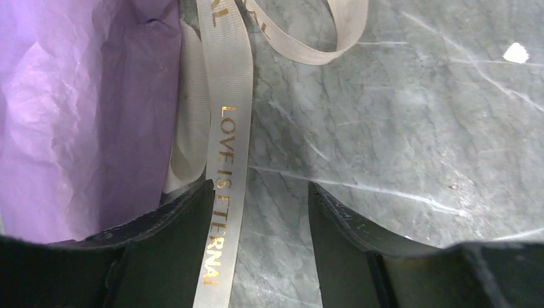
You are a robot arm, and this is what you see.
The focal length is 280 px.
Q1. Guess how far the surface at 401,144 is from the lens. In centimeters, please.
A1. 14.6 centimeters

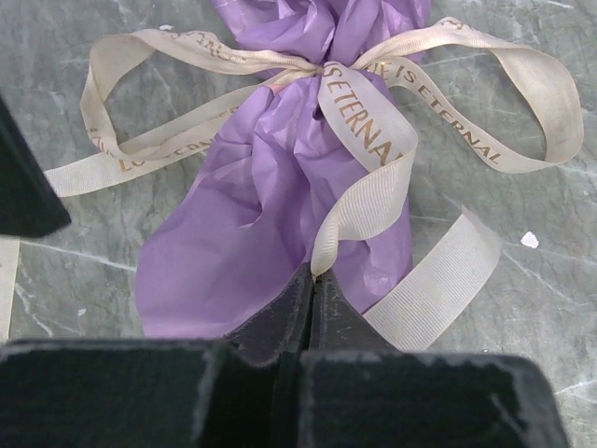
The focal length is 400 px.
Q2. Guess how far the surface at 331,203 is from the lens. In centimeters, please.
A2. 16.8 centimeters

